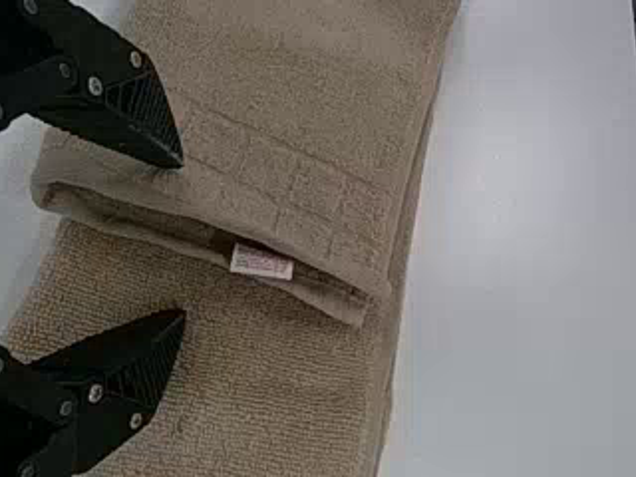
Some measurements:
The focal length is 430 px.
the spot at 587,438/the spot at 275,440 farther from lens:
The spot at 587,438.
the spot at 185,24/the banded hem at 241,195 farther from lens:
The spot at 185,24.
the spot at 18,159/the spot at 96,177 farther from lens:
The spot at 18,159.
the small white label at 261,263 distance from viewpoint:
192 millimeters.
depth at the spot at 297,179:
214 millimeters.
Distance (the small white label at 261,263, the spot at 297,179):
48 millimeters.
